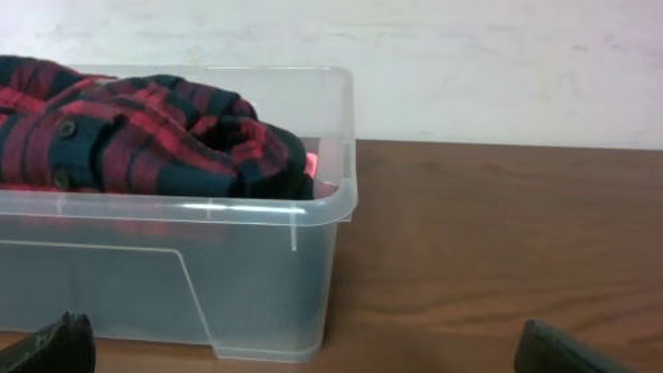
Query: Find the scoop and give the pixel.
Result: no scoop in view
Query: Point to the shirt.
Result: [86, 127]
